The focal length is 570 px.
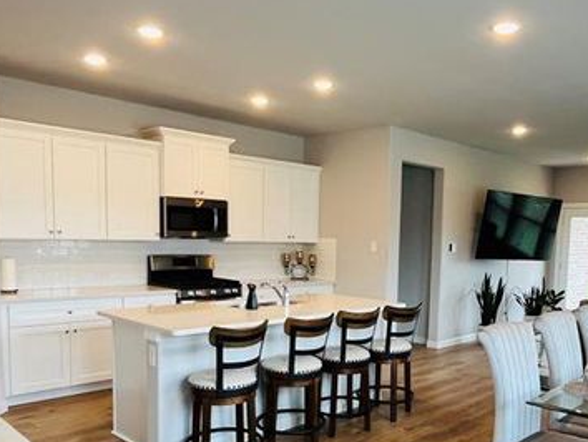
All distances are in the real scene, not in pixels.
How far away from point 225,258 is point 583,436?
4.46 m

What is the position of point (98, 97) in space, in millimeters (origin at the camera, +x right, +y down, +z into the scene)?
(-1725, -1077, 5617)

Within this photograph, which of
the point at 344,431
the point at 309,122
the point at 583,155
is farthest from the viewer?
the point at 583,155

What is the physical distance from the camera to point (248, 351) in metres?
3.45

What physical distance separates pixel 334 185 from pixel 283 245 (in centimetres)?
95

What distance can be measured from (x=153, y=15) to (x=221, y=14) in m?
0.40

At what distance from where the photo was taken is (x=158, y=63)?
4.45 m

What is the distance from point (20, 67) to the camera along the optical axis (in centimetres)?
481

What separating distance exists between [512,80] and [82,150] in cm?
357

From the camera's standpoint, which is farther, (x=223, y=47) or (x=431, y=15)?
(x=223, y=47)

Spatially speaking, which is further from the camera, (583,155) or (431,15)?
(583,155)

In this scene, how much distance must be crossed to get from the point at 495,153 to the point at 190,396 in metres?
5.84

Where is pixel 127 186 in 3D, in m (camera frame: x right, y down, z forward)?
(-1.46, -0.27, 5.41)

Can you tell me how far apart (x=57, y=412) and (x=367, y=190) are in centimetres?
379

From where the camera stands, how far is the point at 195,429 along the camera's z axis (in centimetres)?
336

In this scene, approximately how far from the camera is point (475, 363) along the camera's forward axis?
607 cm

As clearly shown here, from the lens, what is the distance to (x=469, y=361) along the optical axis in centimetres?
616

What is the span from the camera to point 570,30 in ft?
10.7

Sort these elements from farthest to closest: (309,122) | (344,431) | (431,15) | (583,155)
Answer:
(583,155) > (309,122) > (344,431) > (431,15)

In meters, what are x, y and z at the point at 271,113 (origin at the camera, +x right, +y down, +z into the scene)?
(-0.18, -1.04, 5.99)

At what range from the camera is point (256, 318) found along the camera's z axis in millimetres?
3517

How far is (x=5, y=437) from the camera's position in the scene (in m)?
1.54

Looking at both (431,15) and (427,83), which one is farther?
(427,83)
